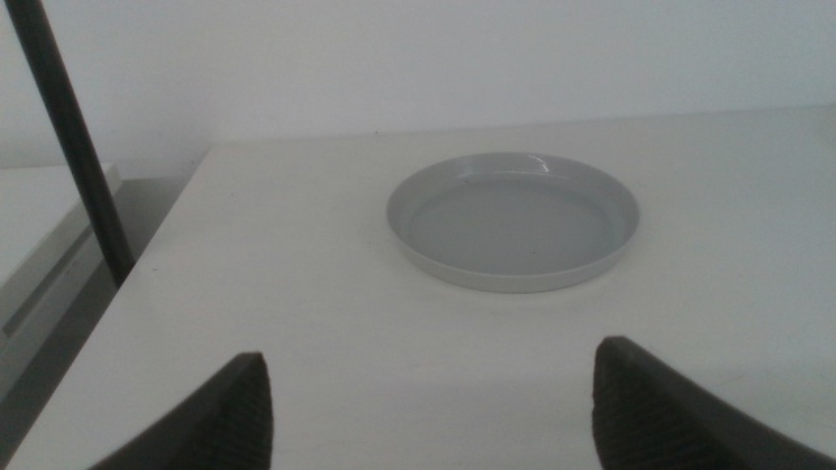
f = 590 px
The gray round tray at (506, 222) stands 1.9cm high.
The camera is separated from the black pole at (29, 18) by 35.8cm.
